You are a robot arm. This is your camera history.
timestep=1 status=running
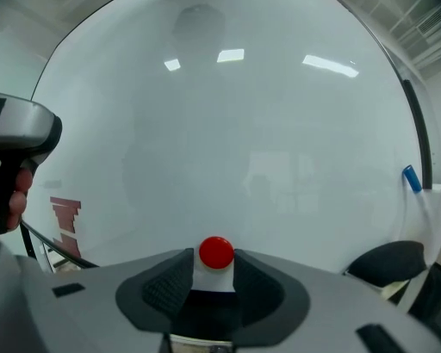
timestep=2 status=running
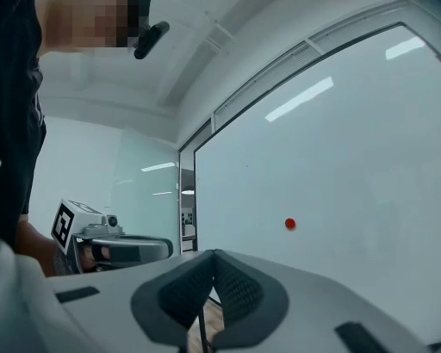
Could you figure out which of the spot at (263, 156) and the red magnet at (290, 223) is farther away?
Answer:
the spot at (263, 156)
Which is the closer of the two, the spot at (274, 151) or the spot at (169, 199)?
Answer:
the spot at (274, 151)
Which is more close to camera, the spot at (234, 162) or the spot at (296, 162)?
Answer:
the spot at (296, 162)
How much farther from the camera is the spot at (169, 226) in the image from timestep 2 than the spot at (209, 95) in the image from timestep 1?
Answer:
144.2cm
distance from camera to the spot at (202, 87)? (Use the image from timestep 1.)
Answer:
13.4cm
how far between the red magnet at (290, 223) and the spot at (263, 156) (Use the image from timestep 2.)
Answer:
24.5cm
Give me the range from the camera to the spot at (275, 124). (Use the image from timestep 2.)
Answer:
43.7cm
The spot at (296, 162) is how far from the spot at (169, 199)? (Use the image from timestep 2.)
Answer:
166.3cm
